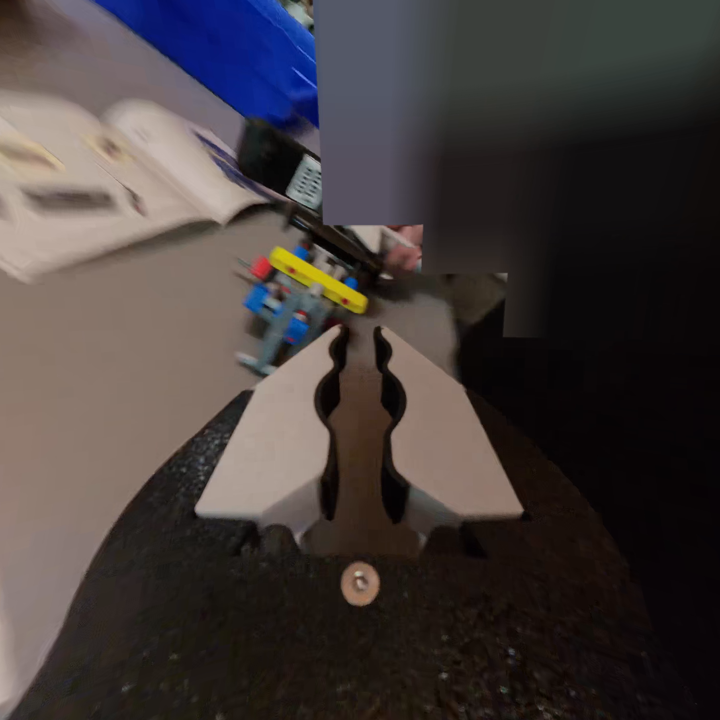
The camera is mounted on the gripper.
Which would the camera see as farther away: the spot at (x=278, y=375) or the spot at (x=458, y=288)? the spot at (x=458, y=288)
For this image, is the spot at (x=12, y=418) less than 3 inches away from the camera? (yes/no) no
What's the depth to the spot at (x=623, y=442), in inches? about 7.4 inches
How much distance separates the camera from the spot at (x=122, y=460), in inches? about 5.1 inches
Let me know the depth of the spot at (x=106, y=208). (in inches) about 7.4 inches
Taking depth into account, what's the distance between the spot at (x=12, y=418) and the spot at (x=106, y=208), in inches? about 5.1 inches
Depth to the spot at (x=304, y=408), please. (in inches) about 3.5 inches
